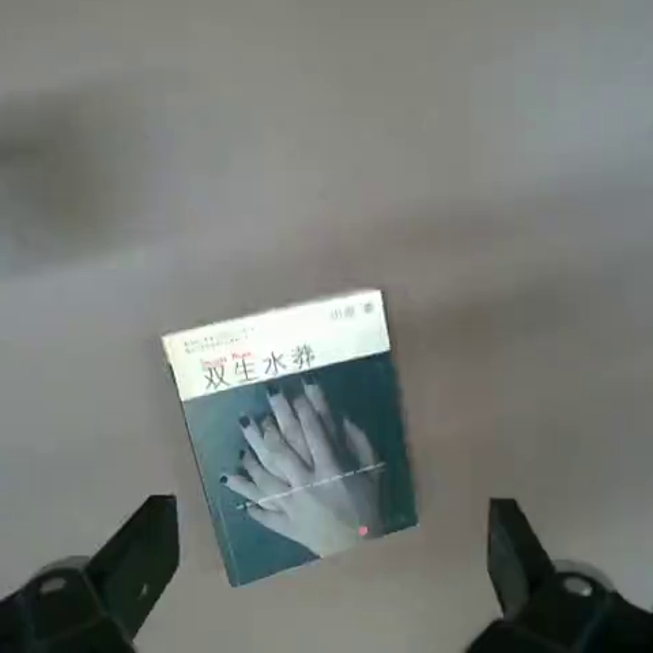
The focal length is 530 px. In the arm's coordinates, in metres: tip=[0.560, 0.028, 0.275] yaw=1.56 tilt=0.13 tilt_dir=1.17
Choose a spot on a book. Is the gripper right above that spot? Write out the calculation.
Book: pixel (290, 397)
Spot straight below the gripper: (319, 342)
Offset right in the image ≈ -0.024 m
Offset up in the image ≈ -0.044 m
Image right, in the arm's axes = (cos(yaw), sin(yaw)) = (cos(1.56), sin(1.56)) = (0.011, 1.000)
Image up, in the arm's axes = (-sin(yaw), cos(yaw)) = (-1.000, 0.011)
Move = offset right × image right + offset up × image up = -0.024 × (0.011, 1.000) + (-0.044) × (-1.000, 0.011) = (0.044, -0.024) m
Goal = tip + move = (0.560, 0.028) + (0.044, -0.024) = (0.604, 0.004) m
Length of the move = √(0.044² + (-0.024)²) = 0.050 m
Lined up (within 0.02 m)? 0.050 ≥ 0.02, so no
